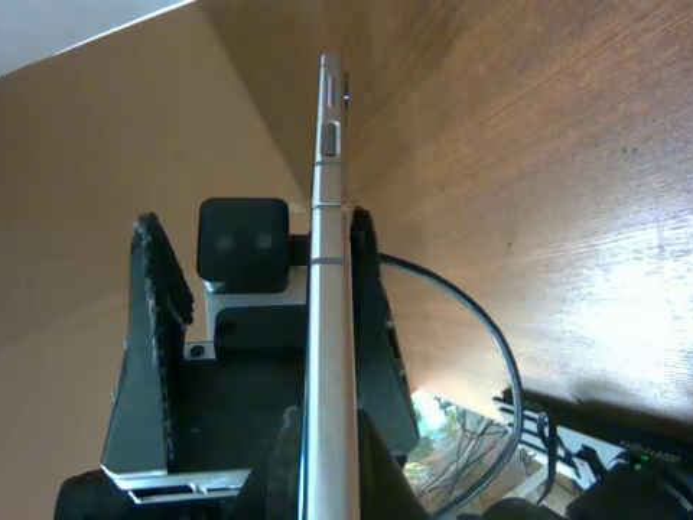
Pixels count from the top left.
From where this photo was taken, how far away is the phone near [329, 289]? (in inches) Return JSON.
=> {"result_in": 3.3}
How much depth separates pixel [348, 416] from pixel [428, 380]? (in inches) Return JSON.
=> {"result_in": 26.9}
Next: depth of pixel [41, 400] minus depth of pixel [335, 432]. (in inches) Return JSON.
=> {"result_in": 26.9}
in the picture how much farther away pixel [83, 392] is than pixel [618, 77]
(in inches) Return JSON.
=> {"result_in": 20.5}
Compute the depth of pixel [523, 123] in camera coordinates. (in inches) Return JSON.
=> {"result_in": 12.4}
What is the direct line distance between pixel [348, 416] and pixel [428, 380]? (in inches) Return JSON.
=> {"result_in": 28.2}
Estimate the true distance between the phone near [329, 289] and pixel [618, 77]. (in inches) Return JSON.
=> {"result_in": 9.3}
